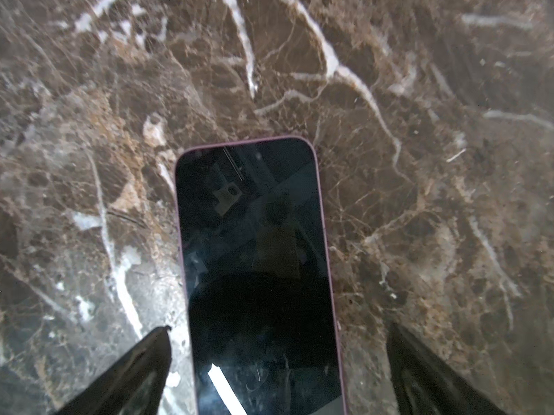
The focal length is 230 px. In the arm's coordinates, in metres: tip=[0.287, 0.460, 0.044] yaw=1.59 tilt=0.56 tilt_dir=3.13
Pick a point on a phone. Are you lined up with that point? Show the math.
Phone: pixel (252, 251)
Going straight down, the gripper lands at: (275, 316)
Offset right in the image ≈ -0.012 m
Offset up in the image ≈ 0.030 m
Image right, in the arm's axes = (cos(yaw), sin(yaw)) = (cos(1.59), sin(1.59)) = (-0.019, 1.000)
Image up, in the arm's axes = (-sin(yaw), cos(yaw)) = (-1.000, -0.019)
Move = offset right × image right + offset up × image up = -0.012 × (-0.019, 1.000) + 0.030 × (-1.000, -0.019) = (-0.030, -0.013) m
Goal = tip + move = (0.287, 0.460) + (-0.030, -0.013) = (0.257, 0.447) m
Length of the move = √((-0.030)² + (-0.013)²) = 0.033 m
Lined up (within 0.02 m)? 0.033 ≥ 0.02, so no
